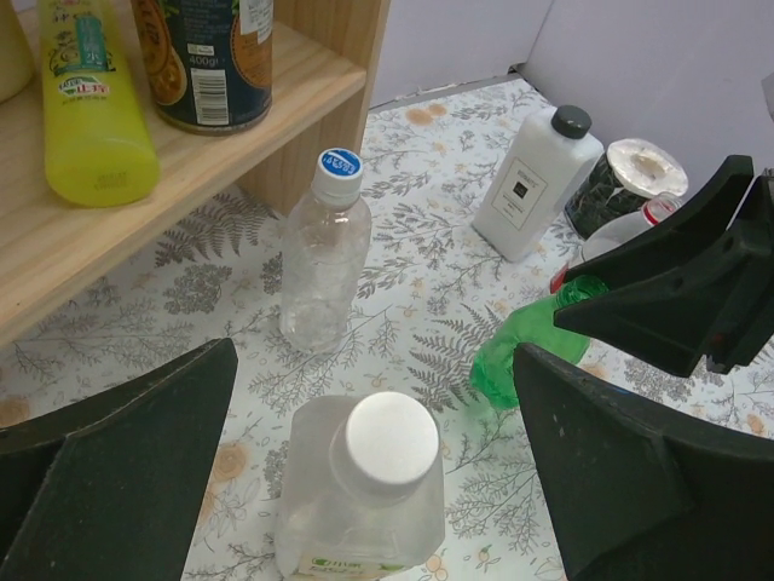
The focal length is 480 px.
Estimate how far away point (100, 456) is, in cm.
8.0
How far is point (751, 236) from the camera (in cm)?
21.2
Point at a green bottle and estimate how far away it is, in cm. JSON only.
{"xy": [530, 323], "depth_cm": 34.4}
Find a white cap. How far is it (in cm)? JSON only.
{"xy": [336, 180], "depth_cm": 29.1}
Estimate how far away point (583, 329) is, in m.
0.300
